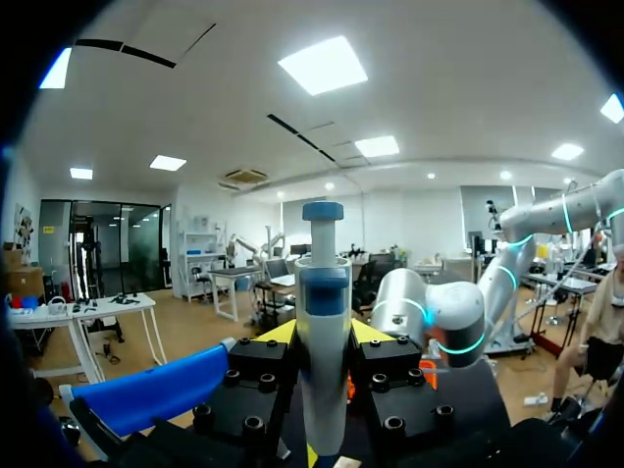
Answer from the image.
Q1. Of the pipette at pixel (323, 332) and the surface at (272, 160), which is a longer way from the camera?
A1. The surface at (272, 160).

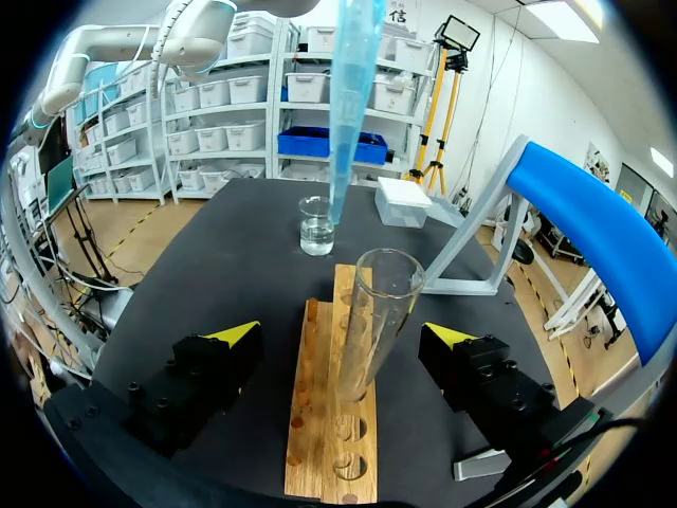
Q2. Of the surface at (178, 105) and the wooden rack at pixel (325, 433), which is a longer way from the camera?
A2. The surface at (178, 105).

